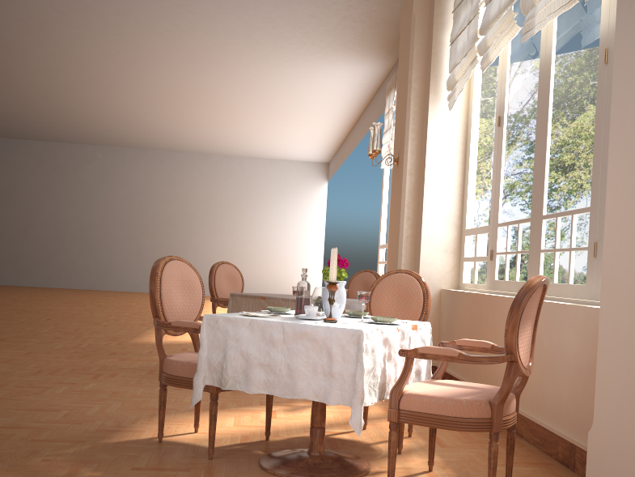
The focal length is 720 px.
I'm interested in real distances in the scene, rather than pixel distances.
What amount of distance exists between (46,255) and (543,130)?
59.1ft

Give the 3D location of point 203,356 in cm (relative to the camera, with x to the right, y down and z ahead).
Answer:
(-49, 51, 312)

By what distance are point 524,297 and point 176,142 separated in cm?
1700

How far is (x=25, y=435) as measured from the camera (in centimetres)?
358

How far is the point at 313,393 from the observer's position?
2853 mm

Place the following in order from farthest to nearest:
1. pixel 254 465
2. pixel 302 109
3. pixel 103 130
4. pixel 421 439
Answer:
pixel 103 130, pixel 302 109, pixel 421 439, pixel 254 465

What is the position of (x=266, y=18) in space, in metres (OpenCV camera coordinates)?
(-0.63, -2.74, 9.12)

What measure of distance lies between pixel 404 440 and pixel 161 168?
1752 cm

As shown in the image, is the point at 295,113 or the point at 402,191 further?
the point at 295,113

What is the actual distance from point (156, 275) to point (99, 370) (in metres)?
2.53

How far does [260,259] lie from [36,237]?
20.0 ft

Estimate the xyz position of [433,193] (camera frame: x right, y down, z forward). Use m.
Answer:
(1.00, -0.38, 6.13)

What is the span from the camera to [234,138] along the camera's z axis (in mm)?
17861

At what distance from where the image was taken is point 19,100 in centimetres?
1508

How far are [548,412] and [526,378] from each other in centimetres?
86

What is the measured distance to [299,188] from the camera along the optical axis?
20.7 meters

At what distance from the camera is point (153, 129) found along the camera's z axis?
17385 mm

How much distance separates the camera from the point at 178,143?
19.1 metres

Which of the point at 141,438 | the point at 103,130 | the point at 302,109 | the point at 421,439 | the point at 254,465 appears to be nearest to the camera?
the point at 254,465

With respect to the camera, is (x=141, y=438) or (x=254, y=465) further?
(x=141, y=438)

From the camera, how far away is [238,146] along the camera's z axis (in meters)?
18.9

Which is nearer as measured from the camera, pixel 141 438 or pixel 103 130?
pixel 141 438

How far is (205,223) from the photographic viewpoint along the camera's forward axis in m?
20.5
